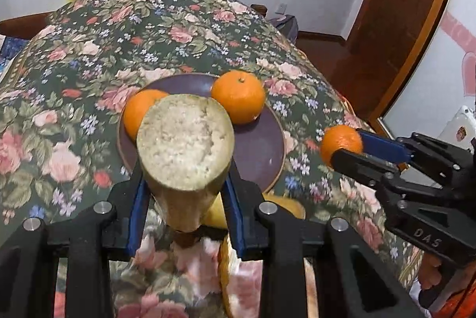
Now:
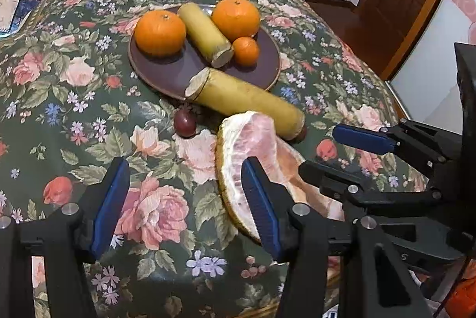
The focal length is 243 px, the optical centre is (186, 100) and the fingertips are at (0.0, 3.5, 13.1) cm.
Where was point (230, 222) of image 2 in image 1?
out of view
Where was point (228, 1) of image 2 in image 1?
[231, 76]
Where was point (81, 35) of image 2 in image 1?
[64, 112]
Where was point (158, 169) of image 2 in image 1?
[157, 283]
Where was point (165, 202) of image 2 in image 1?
[167, 316]
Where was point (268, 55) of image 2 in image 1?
[272, 139]
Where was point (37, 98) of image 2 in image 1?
[19, 196]
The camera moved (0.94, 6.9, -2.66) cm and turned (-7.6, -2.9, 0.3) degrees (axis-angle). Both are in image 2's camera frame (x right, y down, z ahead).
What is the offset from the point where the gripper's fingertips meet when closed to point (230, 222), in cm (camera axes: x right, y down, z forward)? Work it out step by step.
In image 1: out of view, so can't triangulate
Depth: about 17.1 cm
Right of the camera: about 3.4 cm
Down from the camera: about 9.5 cm
From the fingertips = (right, down, depth) - fingertips = (3.4, 9.5, 17.1) - (0.0, 3.5, 13.1) = (3.4, 6.0, 4.0) cm
Would closing now pinch that exact spot? no
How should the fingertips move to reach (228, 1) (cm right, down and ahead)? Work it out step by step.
In image 1: (231, 76)
Lens distortion: too large to triangulate
Depth: about 30.2 cm
Right of the camera: about 5.5 cm
Down from the camera: about -13.2 cm
From the fingertips = (right, down, depth) - fingertips = (5.5, -13.2, 30.2) - (0.0, 3.5, 13.1) = (5.5, -16.7, 17.1) cm
Would closing now pinch that exact spot? no
